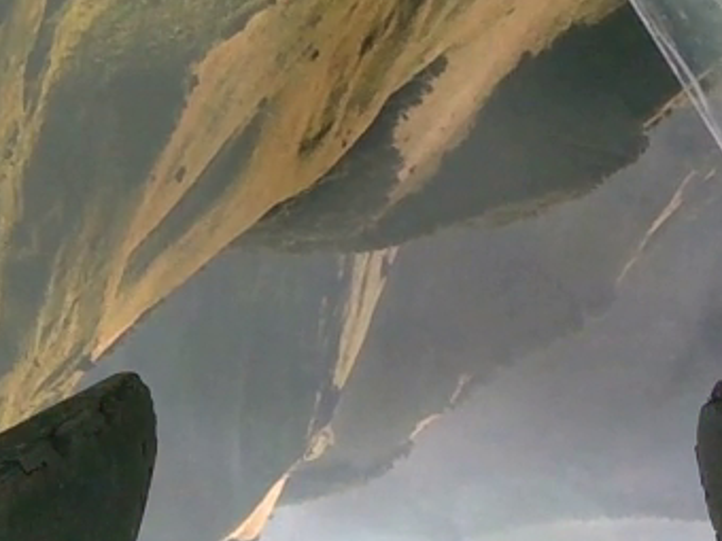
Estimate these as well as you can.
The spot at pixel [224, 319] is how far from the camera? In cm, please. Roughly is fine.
17
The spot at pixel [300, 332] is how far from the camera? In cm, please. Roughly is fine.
17
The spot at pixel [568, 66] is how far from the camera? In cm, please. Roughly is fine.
12
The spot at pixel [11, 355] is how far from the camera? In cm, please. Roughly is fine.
20
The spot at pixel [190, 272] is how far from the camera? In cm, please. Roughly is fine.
17
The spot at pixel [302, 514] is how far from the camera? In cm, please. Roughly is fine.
21
